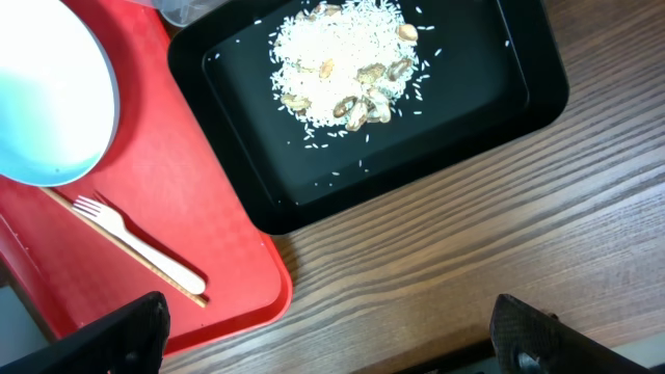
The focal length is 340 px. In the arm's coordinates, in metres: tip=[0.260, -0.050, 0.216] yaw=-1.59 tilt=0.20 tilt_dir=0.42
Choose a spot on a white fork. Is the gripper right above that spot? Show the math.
White fork: at (88, 208)
Where the gripper would land: (352, 165)
Offset right in the image ≈ -0.277 m
Offset up in the image ≈ -0.053 m
Image right, in the arm's axes = (cos(yaw), sin(yaw)) = (cos(-1.59), sin(-1.59)) = (-0.019, -1.000)
Image up, in the arm's axes = (-sin(yaw), cos(yaw)) = (1.000, -0.019)
Move = offset right · image right + offset up · image up = -0.277 · (-0.019, -1.000) + (-0.053) · (1.000, -0.019) = (-0.048, 0.278) m
Target = tip + move = (0.260, -0.050) + (-0.048, 0.278) = (0.212, 0.228) m
Distance to move = √((-0.048)² + 0.278²) = 0.282 m
Lined up (within 0.02 m)? 0.282 ≥ 0.02, so no
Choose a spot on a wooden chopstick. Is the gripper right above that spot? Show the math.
Wooden chopstick: at (52, 193)
Where the gripper would land: (352, 165)
Offset right in the image ≈ -0.314 m
Offset up in the image ≈ -0.039 m
Image right, in the arm's axes = (cos(yaw), sin(yaw)) = (cos(-1.59), sin(-1.59)) = (-0.019, -1.000)
Image up, in the arm's axes = (-sin(yaw), cos(yaw)) = (1.000, -0.019)
Move = offset right · image right + offset up · image up = -0.314 · (-0.019, -1.000) + (-0.039) · (1.000, -0.019) = (-0.033, 0.315) m
Target = tip + move = (0.260, -0.050) + (-0.033, 0.315) = (0.227, 0.265) m
Distance to move = √((-0.033)² + 0.315²) = 0.317 m
Lined up (within 0.02 m)? 0.317 ≥ 0.02, so no
